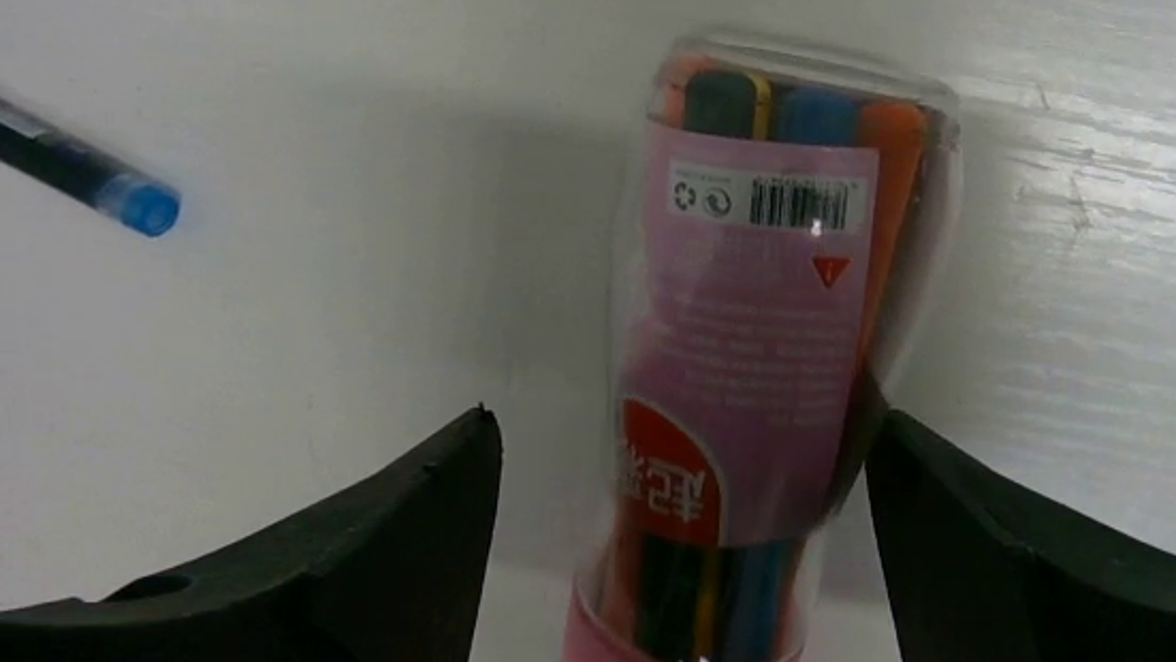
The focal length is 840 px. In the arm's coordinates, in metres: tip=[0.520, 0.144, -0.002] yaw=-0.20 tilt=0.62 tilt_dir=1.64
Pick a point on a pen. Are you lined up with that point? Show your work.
Pen: pixel (45, 154)
Spot straight below the gripper: (682, 427)
Offset right in the picture ≈ -0.129 m
Offset up in the picture ≈ 0.046 m
Picture right, in the arm's axes = (cos(yaw), sin(yaw)) = (cos(-0.20), sin(-0.20)) = (0.980, -0.199)
Picture up, in the arm's axes = (-sin(yaw), cos(yaw)) = (0.199, 0.980)
Move = offset right · picture right + offset up · picture up = -0.129 · (0.980, -0.199) + 0.046 · (0.199, 0.980) = (-0.117, 0.071) m
New position = tip + move = (0.520, 0.144) + (-0.117, 0.071) = (0.403, 0.215) m
Length of the move = √((-0.117)² + 0.071²) = 0.137 m
Lined up (within 0.02 m)? 0.137 ≥ 0.02, so no
